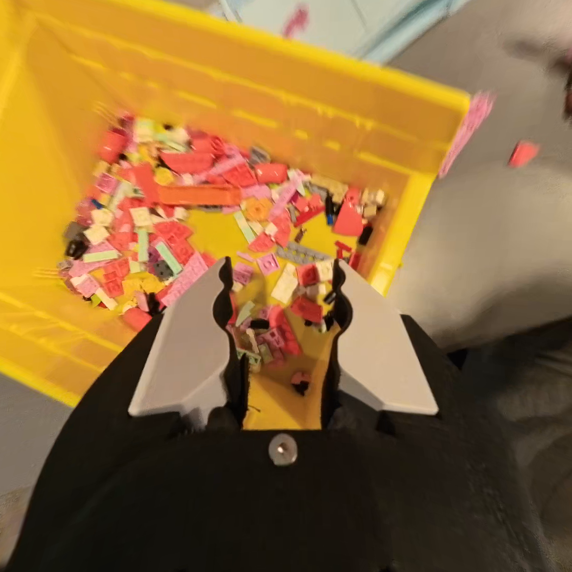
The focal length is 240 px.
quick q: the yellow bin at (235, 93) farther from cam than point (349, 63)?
Yes
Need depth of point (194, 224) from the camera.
~22.3 cm
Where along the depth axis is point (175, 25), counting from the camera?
~12.4 cm
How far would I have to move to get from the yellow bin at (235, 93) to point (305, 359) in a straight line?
~20.2 cm
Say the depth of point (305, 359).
~21.1 cm
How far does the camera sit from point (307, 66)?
~11.8 cm
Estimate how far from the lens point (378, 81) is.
~11.3 cm
